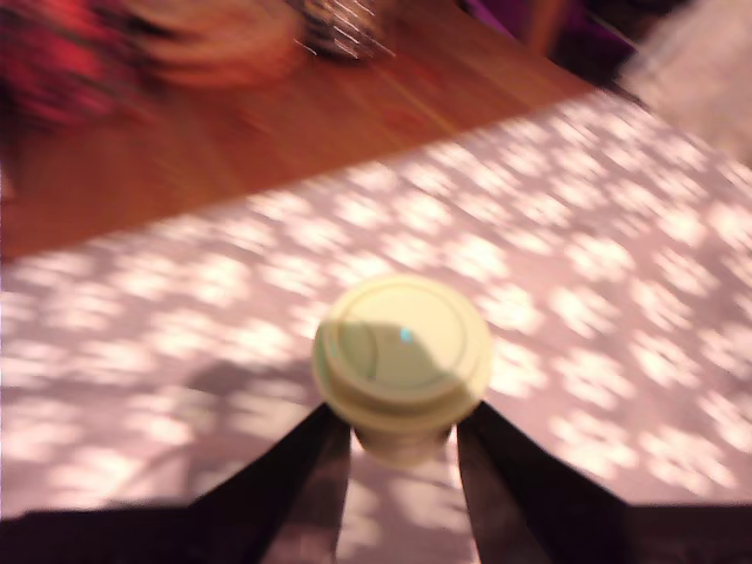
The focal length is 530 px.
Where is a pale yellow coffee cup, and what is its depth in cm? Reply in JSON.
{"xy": [401, 346], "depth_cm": 10.0}
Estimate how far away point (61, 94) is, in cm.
41.9
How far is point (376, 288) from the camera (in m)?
0.110
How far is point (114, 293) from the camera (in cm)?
30.3
